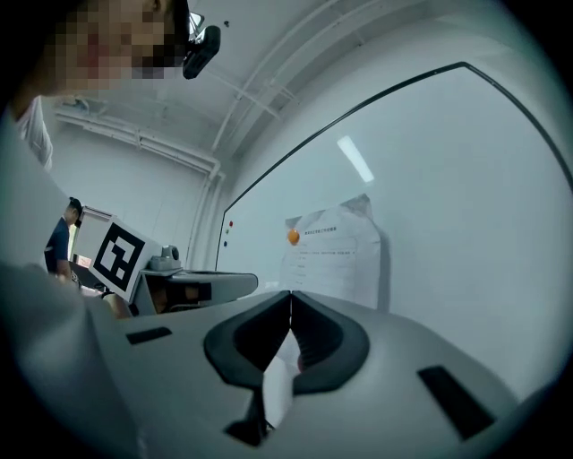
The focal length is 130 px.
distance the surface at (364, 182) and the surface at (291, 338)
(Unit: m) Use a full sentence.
In the real scene, the surface at (364, 182) and the surface at (291, 338) are separated by 0.311 meters, point to point.
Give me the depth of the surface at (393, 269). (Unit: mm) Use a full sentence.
From the lens, the surface at (393, 269) is about 139 millimeters away.
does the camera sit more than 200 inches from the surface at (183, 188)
nope
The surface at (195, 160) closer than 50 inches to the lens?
nope
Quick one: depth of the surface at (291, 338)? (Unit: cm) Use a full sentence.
From where the picture was taken, the surface at (291, 338) is about 21.9 centimeters away.
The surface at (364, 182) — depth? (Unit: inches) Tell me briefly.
The surface at (364, 182) sits 7.7 inches from the camera.
